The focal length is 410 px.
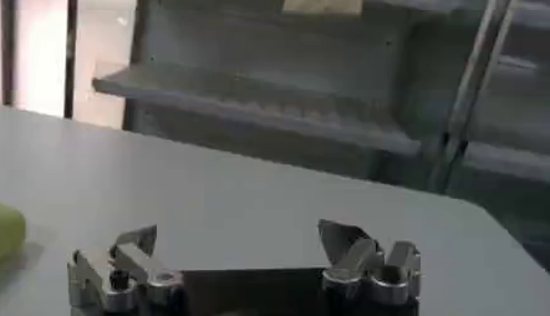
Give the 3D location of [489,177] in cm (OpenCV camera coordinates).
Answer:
(72.8, 6.4, 148.9)

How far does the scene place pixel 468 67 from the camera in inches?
38.37

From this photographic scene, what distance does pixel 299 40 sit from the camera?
1413mm

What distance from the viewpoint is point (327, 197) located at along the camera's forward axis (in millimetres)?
505

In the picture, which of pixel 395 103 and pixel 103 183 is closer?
pixel 103 183

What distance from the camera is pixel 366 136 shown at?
111.9cm

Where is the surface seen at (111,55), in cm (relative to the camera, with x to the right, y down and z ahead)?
(-69.1, -43.2, 166.2)

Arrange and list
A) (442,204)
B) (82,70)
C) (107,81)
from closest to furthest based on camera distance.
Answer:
(442,204) < (107,81) < (82,70)

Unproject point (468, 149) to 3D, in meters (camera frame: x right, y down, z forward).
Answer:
(0.506, -0.022, 1.144)

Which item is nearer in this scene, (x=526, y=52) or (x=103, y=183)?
(x=103, y=183)

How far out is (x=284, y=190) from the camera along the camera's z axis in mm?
498

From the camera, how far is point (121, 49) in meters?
1.646

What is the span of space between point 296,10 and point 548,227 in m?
1.193

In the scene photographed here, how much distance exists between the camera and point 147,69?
1.315 meters

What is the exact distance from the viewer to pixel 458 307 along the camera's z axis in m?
0.350

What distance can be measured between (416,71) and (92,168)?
47.53 inches

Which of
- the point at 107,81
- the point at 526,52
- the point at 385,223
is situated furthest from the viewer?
the point at 526,52

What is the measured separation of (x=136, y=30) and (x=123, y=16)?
0.247 meters

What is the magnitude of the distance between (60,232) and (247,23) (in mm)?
1200

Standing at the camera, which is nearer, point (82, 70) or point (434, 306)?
point (434, 306)

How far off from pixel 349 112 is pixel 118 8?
1.024 metres

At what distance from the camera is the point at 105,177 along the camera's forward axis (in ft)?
1.420

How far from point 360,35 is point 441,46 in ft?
0.834
